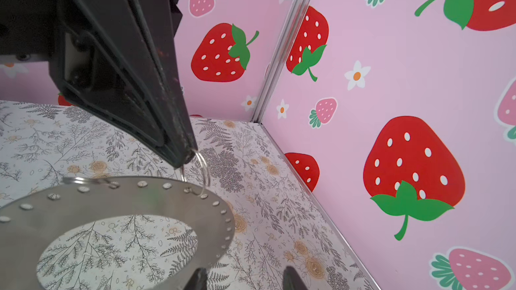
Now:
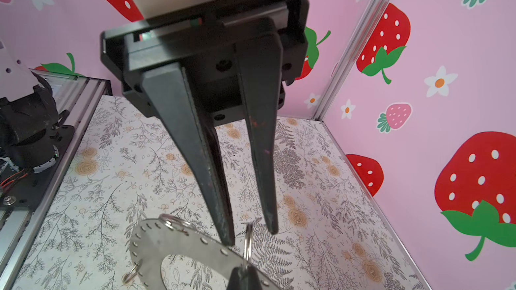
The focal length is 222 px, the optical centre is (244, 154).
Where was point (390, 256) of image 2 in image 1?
[330, 249]
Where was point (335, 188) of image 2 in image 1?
[274, 187]
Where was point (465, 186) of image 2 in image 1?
[387, 169]
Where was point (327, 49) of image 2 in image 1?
[257, 50]
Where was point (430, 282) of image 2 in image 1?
[369, 269]
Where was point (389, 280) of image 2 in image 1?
[331, 275]
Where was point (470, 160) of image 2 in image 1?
[388, 144]
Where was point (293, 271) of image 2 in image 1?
[231, 285]
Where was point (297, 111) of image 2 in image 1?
[235, 114]
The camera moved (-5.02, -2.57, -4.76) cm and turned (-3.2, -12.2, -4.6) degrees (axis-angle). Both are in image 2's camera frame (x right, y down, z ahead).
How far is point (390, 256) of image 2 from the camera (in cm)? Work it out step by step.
Same point in image 1: (330, 249)
Lens distortion: small, but non-square pixels can throw off triangulation
Depth ≈ 48.6 cm
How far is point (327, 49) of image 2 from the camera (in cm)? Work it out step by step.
Same point in image 1: (257, 50)
Lens distortion: small, but non-square pixels can throw off triangulation
Depth ≈ 70.8 cm
